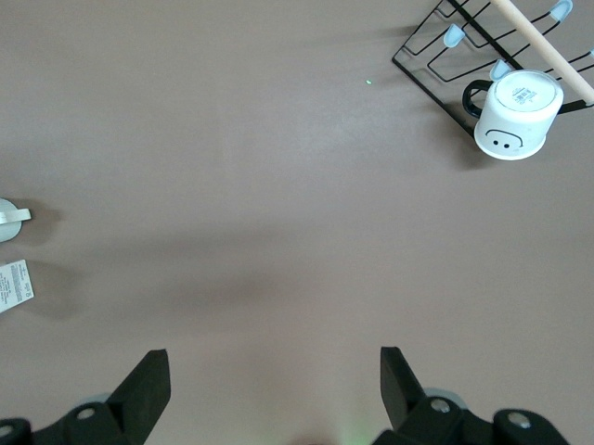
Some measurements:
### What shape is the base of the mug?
Round

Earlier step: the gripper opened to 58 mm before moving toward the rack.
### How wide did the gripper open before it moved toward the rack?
The gripper opened to 58 mm.

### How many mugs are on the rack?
There is one mug on the rack.

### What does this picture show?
A robot gripper is above a plain greyish surface, with an upside-down white mug on a black wire rack at the upper right and a white object and a printed label at the left edge.

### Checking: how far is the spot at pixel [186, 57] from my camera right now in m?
Depth: 0.582 meters.

